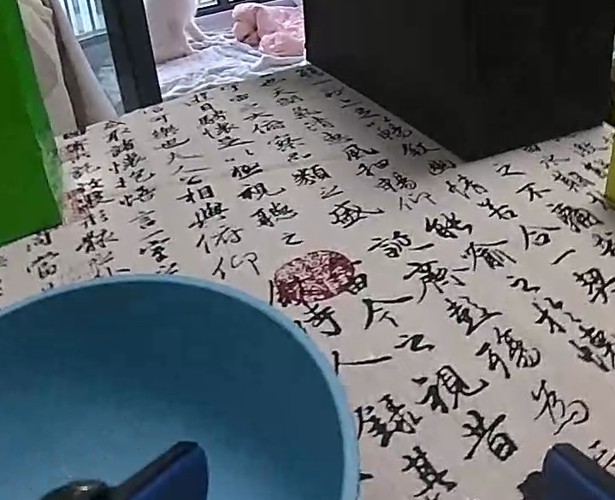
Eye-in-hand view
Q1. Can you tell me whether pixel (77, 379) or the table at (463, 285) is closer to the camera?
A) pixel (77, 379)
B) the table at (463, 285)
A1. A) pixel (77, 379)

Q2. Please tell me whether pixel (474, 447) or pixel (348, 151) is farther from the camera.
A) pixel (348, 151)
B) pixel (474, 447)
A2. A) pixel (348, 151)

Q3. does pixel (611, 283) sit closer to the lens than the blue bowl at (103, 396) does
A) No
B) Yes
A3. A) No

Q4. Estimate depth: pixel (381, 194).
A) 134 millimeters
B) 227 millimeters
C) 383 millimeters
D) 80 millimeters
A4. C) 383 millimeters

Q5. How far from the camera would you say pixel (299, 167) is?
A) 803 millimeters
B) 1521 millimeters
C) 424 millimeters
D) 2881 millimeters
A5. C) 424 millimeters

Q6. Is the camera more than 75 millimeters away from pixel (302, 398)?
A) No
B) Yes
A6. B) Yes

